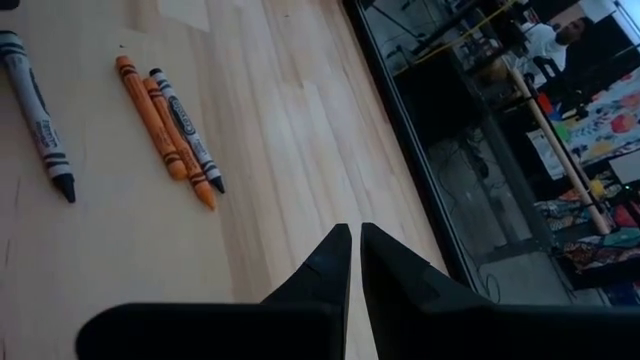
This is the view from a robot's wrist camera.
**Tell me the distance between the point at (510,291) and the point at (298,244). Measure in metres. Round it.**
2.72 metres

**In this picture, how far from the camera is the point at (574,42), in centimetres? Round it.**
256 centimetres

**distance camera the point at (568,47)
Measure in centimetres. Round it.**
259 centimetres

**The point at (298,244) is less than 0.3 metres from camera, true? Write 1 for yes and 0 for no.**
1

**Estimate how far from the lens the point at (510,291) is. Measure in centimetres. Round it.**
242 centimetres

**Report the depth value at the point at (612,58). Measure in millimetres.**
2455 millimetres

